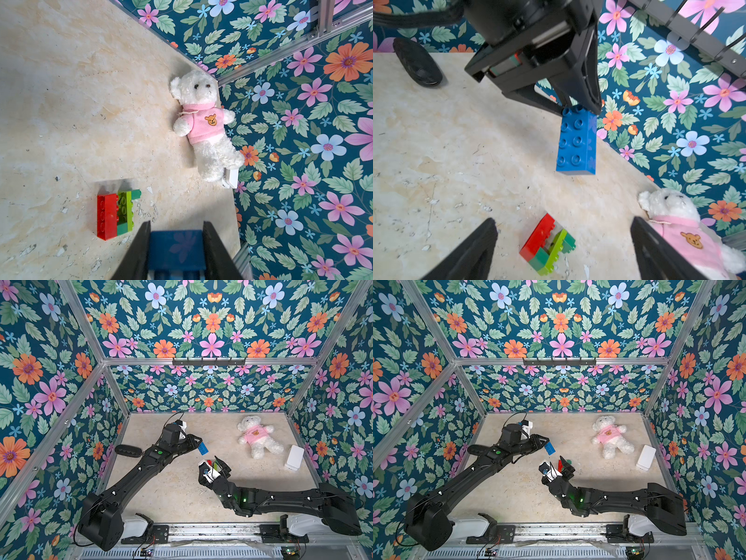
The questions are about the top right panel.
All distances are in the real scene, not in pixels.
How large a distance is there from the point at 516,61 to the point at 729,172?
705 mm

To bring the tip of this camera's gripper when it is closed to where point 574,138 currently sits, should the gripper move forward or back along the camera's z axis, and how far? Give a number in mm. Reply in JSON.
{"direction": "forward", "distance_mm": 47}

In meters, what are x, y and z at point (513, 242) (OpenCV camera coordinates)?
(-0.075, 0.155, 0.260)

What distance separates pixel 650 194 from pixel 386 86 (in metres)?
0.707

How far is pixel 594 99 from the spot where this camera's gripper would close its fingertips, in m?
0.094

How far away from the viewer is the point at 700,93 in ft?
1.504

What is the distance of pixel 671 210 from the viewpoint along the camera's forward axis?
0.419 m

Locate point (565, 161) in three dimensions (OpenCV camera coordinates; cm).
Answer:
(0.6, 1.8, 14.3)

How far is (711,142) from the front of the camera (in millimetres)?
490

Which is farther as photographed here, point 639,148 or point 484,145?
point 639,148

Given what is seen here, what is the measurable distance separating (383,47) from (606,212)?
71.6cm

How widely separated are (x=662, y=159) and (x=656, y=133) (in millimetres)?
99

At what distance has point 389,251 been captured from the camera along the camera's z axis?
7.63 inches

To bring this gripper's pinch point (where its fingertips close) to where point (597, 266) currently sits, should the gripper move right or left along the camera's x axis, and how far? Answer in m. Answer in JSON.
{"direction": "right", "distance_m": 0.070}

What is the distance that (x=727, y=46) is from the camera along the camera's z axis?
14.84 inches

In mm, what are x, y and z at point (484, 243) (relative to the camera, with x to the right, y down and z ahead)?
(-39, 50, 83)

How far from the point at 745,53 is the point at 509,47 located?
59.7 centimetres

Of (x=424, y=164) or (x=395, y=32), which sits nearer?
(x=424, y=164)

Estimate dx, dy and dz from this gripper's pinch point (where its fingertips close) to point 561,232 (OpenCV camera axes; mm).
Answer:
(3, 100, 176)

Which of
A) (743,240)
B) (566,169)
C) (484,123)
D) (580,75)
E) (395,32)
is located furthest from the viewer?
(743,240)

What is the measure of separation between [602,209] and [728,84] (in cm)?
47.0

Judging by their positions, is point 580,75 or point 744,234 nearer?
point 580,75

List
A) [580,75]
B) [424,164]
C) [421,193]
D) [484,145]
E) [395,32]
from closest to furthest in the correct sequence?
1. [580,75]
2. [421,193]
3. [424,164]
4. [484,145]
5. [395,32]

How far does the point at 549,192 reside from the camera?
1.162ft

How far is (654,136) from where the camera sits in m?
0.560

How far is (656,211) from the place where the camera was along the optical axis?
447 millimetres

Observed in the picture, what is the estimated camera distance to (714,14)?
0.376 meters
